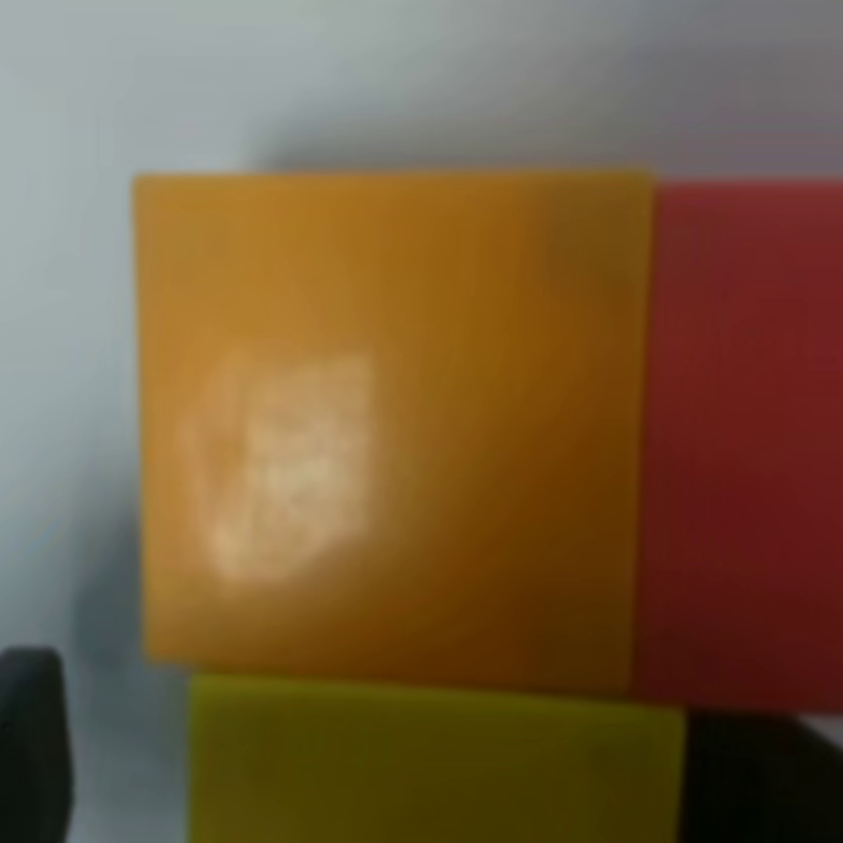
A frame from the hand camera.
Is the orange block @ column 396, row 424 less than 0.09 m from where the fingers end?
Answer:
Yes
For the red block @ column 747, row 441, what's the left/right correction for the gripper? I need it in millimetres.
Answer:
Maybe 35 mm right.
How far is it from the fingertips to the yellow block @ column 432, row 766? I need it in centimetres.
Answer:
Around 2.6 cm, I'd say.
